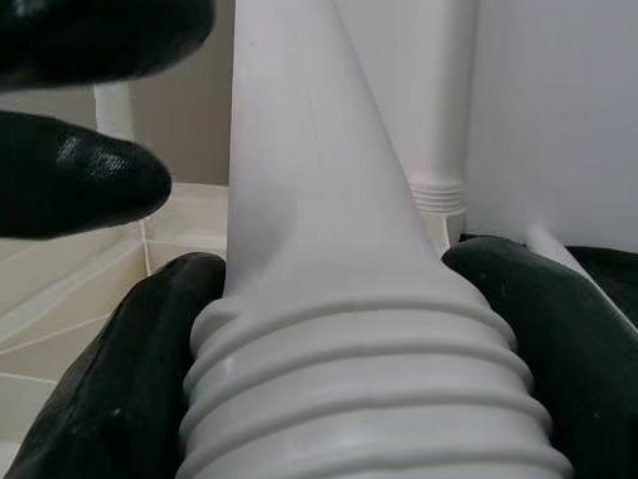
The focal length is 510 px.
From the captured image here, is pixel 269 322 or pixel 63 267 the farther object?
pixel 63 267

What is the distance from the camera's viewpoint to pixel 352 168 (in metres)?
0.079

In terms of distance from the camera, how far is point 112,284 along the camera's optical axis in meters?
0.334

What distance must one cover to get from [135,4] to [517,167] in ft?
1.446

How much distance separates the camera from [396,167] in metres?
0.086

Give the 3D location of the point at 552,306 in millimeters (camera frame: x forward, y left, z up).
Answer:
(68, -30, -9)

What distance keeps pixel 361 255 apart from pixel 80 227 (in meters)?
0.051

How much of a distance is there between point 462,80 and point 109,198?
421 mm

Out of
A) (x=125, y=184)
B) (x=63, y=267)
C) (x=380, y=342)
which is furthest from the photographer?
(x=63, y=267)

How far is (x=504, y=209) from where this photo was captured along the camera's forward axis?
0.470 metres

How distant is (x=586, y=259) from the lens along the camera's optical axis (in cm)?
43.5

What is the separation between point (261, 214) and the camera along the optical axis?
0.079m

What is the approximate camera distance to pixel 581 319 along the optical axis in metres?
0.065

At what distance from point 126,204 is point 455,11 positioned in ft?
1.391

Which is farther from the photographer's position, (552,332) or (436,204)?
(436,204)

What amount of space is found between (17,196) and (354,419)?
0.072 m

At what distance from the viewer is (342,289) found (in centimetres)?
6.4

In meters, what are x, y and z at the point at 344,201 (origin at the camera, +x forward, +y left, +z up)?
(0.075, -0.004, 0.006)

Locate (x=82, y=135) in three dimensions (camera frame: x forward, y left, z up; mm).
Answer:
(90, 43, 19)

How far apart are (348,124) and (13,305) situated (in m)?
0.306

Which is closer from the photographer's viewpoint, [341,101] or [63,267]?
[341,101]

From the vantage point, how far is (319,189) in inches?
3.02

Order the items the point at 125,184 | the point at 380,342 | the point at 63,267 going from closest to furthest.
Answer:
1. the point at 380,342
2. the point at 125,184
3. the point at 63,267
